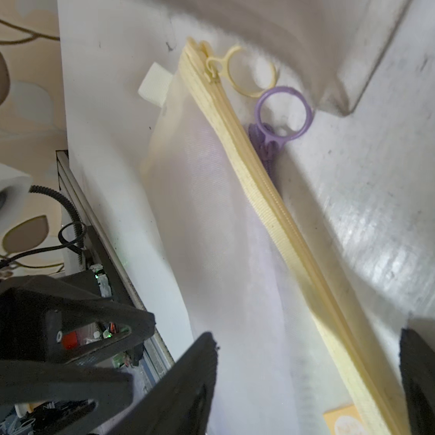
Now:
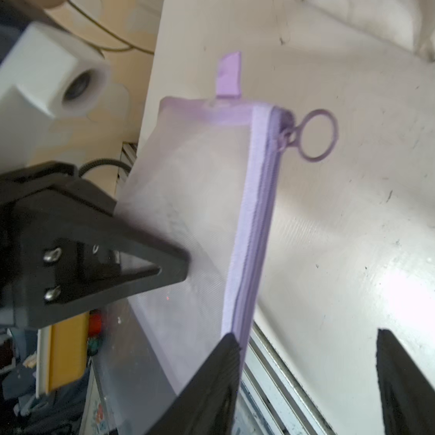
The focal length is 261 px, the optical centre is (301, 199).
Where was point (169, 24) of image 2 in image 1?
[67, 7]
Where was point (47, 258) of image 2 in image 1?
moved
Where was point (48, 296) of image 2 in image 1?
moved
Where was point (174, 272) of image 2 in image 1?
moved
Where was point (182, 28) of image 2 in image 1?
[78, 14]
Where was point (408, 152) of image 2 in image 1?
[324, 252]
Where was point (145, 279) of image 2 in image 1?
moved
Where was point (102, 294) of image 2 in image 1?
moved
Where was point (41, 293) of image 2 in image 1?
moved
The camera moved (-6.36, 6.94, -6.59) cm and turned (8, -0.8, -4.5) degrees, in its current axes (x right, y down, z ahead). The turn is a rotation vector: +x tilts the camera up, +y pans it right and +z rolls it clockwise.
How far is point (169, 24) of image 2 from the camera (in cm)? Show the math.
Match in image 1: (67, 7)
Lens distortion: small, but non-square pixels can throw off triangulation
Depth ≈ 44.9 cm
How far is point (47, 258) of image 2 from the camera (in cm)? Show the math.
Match in image 1: it moved, so can't triangulate
Depth ≈ 14.1 cm
